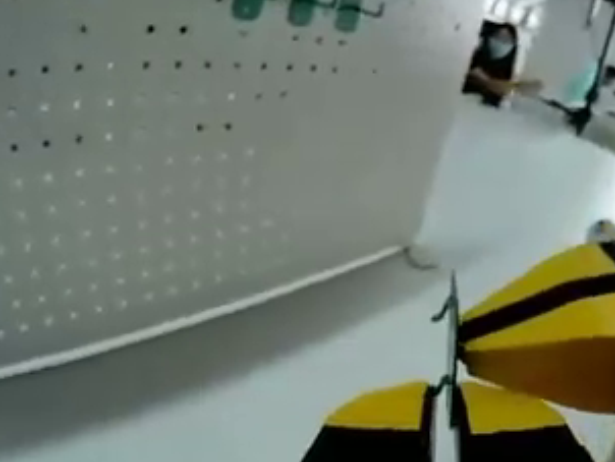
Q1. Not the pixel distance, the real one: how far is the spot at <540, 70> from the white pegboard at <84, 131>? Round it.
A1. 511cm

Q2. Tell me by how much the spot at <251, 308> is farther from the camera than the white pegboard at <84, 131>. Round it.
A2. 19cm

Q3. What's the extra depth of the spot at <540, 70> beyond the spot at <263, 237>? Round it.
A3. 374cm

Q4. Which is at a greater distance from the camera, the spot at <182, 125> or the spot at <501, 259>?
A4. the spot at <501, 259>

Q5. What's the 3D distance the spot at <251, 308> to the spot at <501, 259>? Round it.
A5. 40cm

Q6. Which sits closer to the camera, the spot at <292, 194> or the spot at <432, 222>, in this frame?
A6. the spot at <292, 194>

